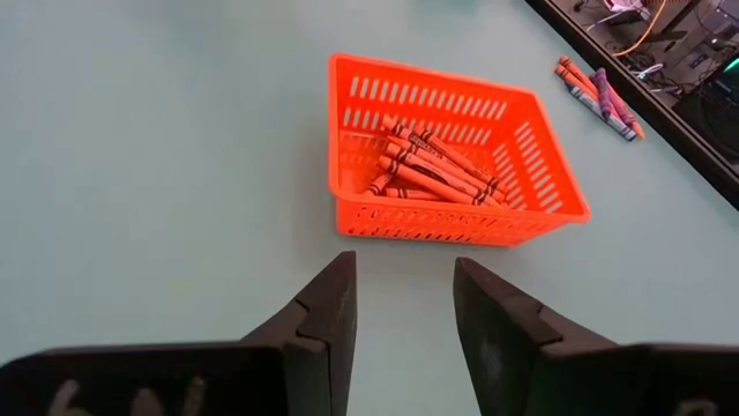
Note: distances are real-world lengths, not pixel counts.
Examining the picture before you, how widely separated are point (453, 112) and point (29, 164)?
258 mm

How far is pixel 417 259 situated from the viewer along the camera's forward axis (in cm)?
23.1

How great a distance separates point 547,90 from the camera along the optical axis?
1.257 ft

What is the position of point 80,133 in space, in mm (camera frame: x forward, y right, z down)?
(219, -173, -45)

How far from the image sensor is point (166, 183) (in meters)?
0.22

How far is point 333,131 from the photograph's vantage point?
0.645ft

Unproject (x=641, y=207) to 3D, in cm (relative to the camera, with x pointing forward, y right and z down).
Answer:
(31.7, 22.8, -0.2)

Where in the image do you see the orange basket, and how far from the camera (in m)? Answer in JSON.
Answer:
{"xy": [450, 156], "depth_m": 0.268}

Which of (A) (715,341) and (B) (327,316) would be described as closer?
(B) (327,316)

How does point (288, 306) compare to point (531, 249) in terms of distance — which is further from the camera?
point (531, 249)

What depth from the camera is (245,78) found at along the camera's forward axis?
28.1 centimetres

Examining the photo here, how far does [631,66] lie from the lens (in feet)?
7.66

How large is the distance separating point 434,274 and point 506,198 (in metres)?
0.08

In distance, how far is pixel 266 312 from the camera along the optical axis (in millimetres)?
190

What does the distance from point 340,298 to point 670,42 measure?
331.3 centimetres

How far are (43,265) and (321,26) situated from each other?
27.9 cm

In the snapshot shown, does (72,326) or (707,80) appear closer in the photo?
(72,326)

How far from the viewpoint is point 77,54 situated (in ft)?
0.83
